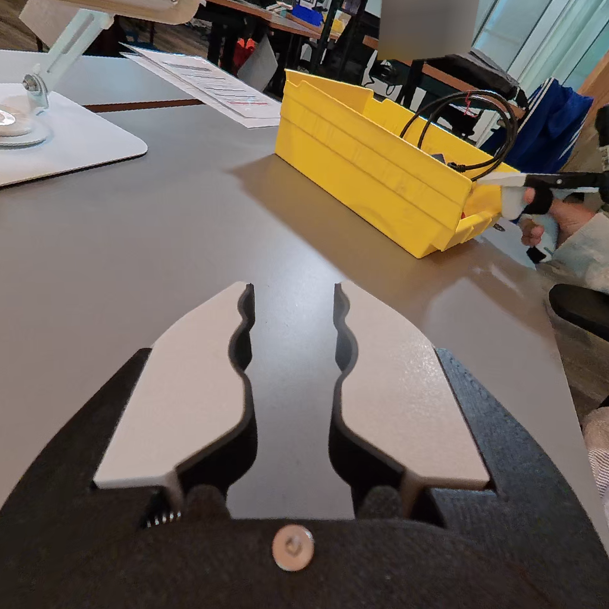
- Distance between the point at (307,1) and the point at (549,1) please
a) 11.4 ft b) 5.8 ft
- a
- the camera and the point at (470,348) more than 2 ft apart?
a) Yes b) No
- b
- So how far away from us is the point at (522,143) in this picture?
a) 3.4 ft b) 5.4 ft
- b
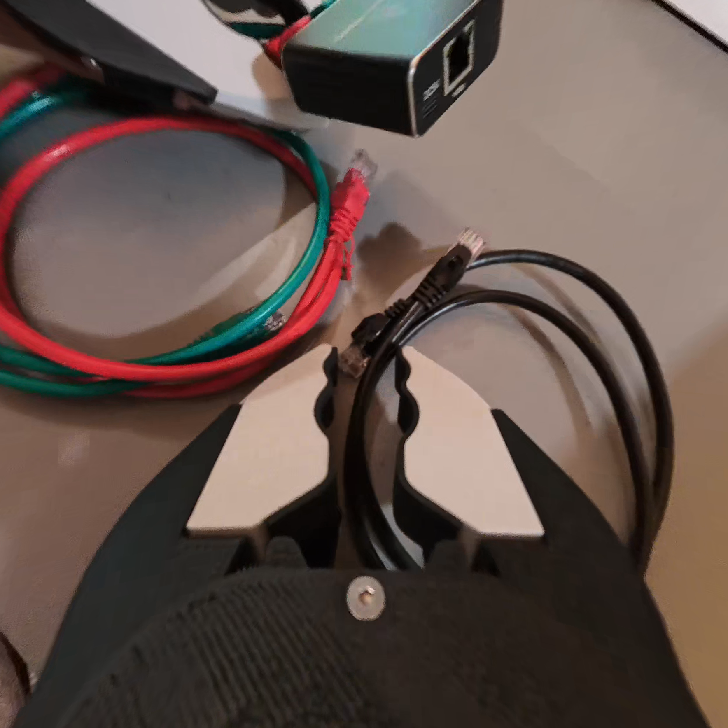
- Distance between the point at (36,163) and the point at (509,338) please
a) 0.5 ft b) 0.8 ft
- b
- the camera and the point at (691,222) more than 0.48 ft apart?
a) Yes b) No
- a
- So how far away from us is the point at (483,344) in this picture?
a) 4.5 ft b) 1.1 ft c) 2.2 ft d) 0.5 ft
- d
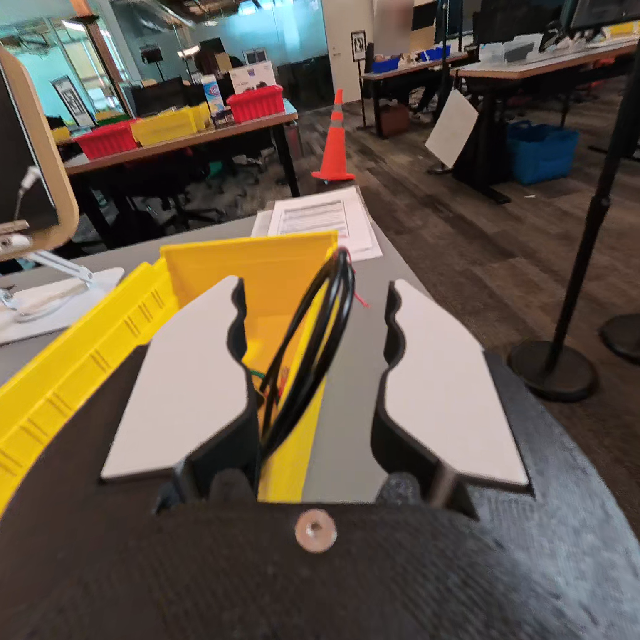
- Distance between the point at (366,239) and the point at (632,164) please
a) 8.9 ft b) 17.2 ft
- a
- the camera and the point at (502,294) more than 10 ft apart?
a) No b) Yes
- a
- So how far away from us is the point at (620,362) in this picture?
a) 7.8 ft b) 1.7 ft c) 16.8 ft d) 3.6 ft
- d
